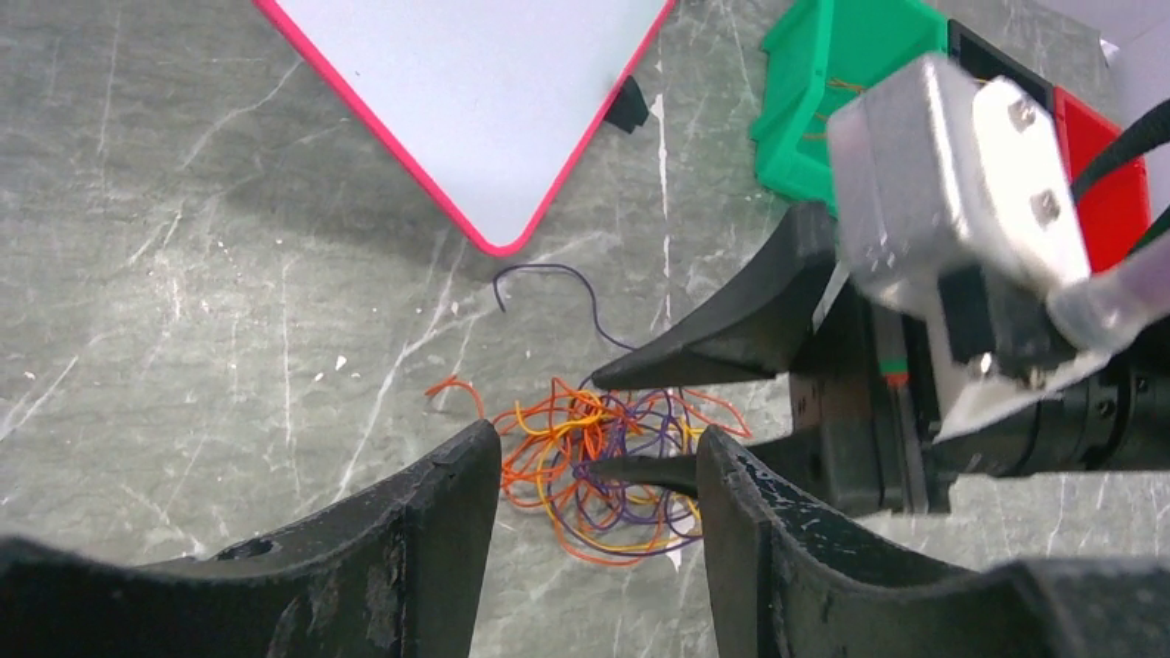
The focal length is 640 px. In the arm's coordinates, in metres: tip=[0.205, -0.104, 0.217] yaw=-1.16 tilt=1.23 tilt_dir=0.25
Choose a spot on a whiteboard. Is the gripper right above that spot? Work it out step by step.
Whiteboard: pixel (480, 80)
Going straight down, the gripper lands at: (443, 500)
Offset right in the picture ≈ -0.013 m (measured in the arm's xy plane; from this camera angle, the point appears right of the landing spot)
Offset up in the picture ≈ 0.204 m
Picture right, in the arm's axes = (cos(yaw), sin(yaw)) = (cos(-1.16), sin(-1.16)) = (0.399, -0.917)
Picture up, in the arm's axes = (-sin(yaw), cos(yaw)) = (0.917, 0.399)
Move = offset right × picture right + offset up × picture up = -0.013 × (0.399, -0.917) + 0.204 × (0.917, 0.399) = (0.182, 0.093) m
Goal = tip + move = (0.205, -0.104) + (0.182, 0.093) = (0.387, -0.011) m
Length of the move = √(0.182² + 0.093²) = 0.204 m
Lined up (within 0.02 m)? 0.204 ≥ 0.02, so no
